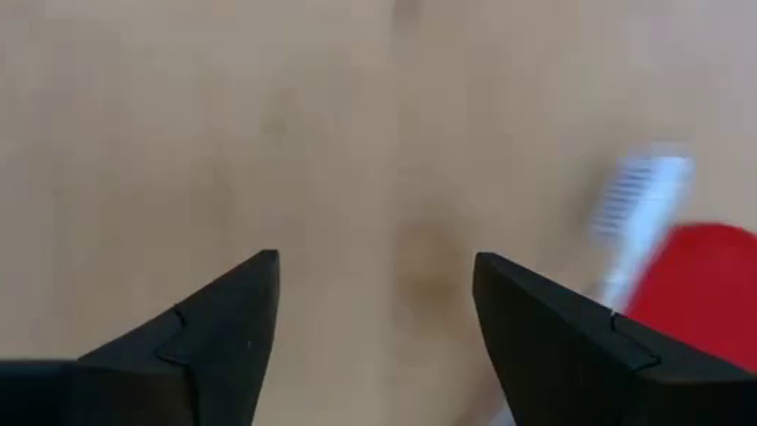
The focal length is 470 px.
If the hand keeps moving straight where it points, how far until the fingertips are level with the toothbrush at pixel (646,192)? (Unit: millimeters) I'd say 30 millimeters.
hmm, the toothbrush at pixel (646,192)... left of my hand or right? Right for the toothbrush at pixel (646,192).
